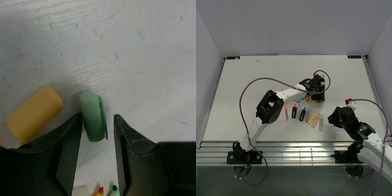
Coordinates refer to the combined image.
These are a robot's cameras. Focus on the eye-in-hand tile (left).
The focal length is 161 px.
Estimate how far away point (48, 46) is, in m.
0.120
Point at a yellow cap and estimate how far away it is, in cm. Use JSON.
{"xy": [34, 113], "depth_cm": 11.4}
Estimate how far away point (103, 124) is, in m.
0.149
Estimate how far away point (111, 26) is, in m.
0.135
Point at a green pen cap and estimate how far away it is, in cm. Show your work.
Location: (93, 116)
Endpoints: (88, 91), (99, 141)
Apparent size = √((99 − 88)² + (141 − 91)²) = 51 px
Real size ≈ 4.8 cm
Distance = focal length × real size / apparent size = 161 × 4.8 / 51 = 15.2 cm
